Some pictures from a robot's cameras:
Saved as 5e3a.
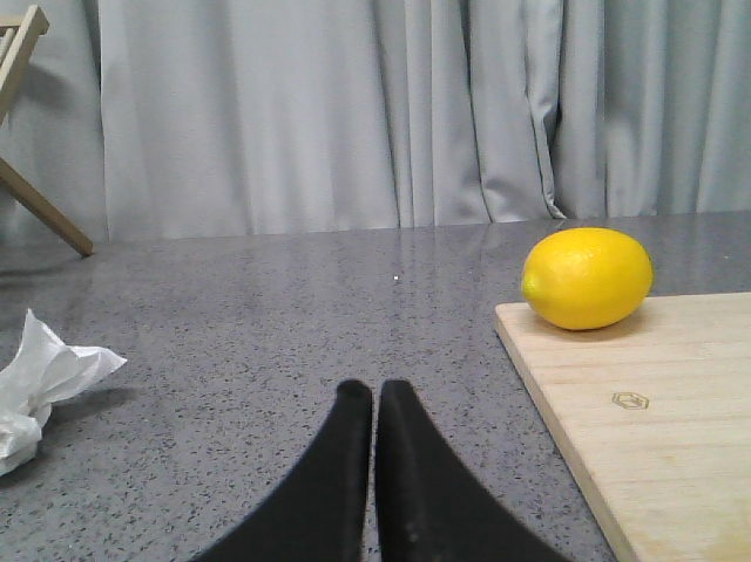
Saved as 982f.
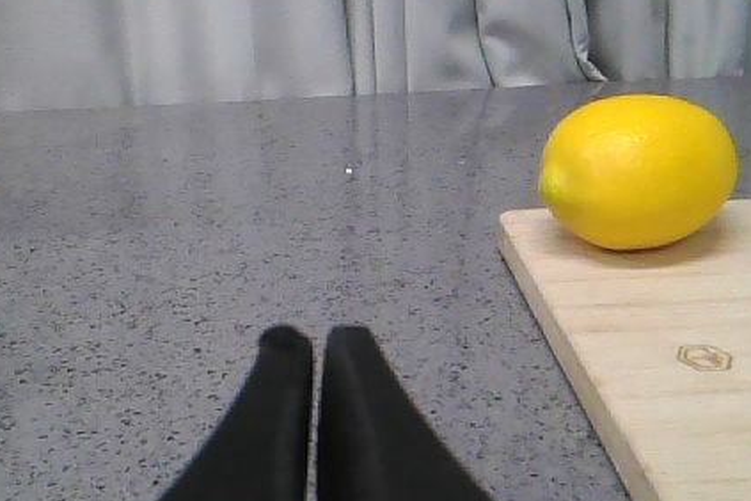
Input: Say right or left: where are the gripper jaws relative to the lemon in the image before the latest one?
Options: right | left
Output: left
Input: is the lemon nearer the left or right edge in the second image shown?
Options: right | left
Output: right
